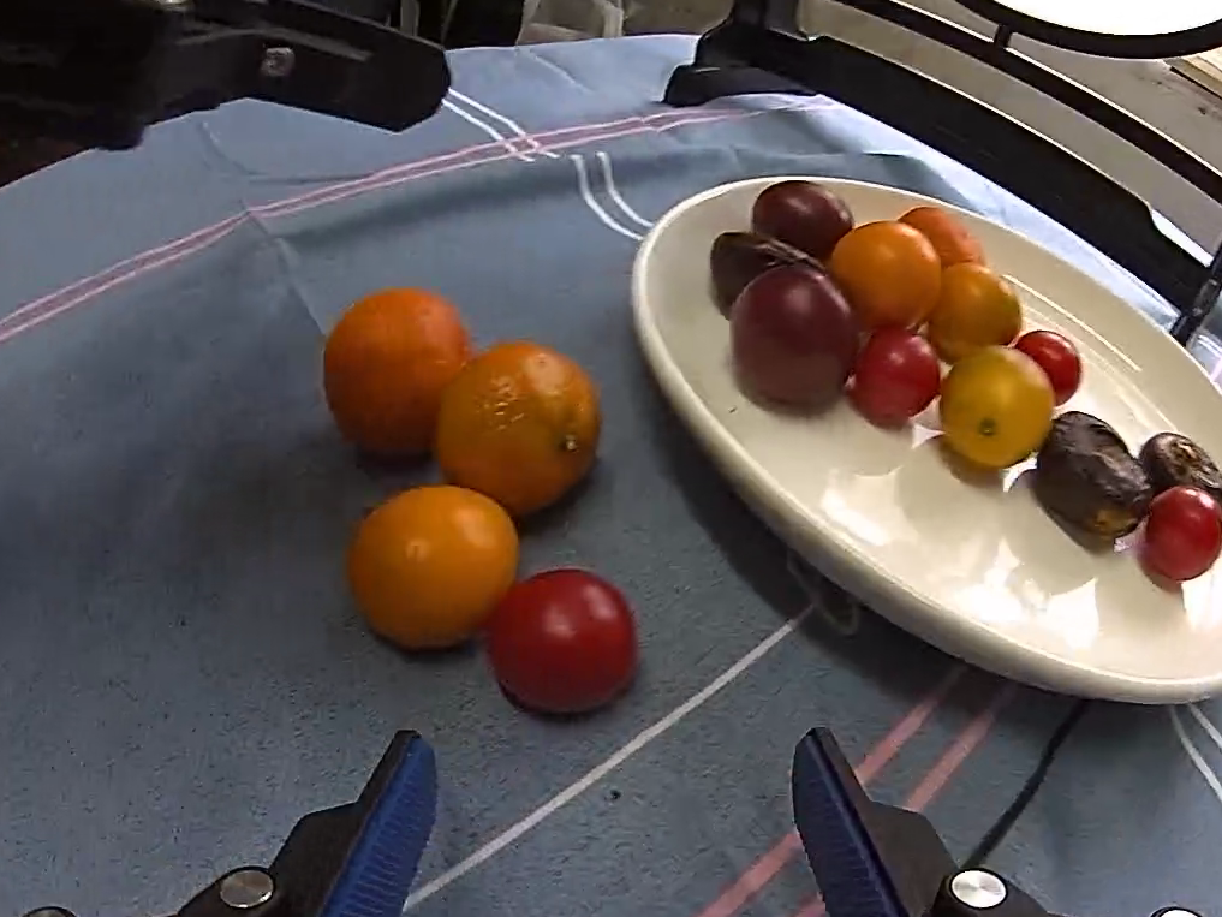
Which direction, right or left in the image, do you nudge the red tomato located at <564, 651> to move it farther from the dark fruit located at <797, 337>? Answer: left
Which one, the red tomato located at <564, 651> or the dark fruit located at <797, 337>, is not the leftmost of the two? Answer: the dark fruit
